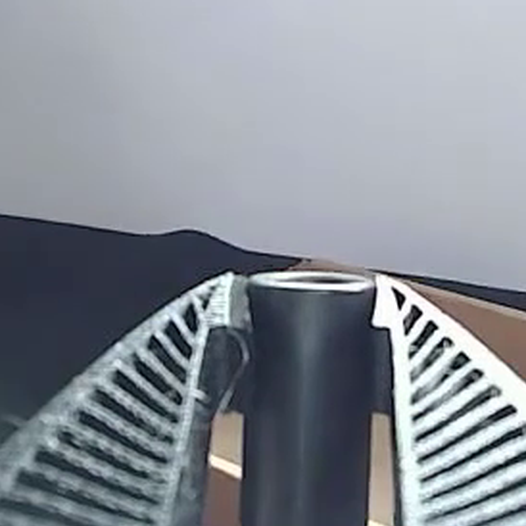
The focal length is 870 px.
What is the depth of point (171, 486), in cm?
9.3
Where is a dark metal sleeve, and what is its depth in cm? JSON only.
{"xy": [310, 396], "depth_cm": 12.4}
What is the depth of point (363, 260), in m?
0.546
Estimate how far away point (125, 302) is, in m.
0.512
